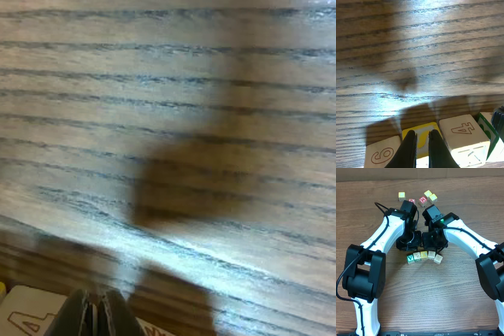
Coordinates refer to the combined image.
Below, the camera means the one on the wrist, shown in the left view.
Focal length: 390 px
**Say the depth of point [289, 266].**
10.9 centimetres.

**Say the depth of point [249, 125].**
9.8 centimetres.

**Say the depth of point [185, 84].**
9.7 centimetres.

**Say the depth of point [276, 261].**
10.9 centimetres.

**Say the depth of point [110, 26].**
9.4 centimetres.

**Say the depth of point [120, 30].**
9.4 centimetres.

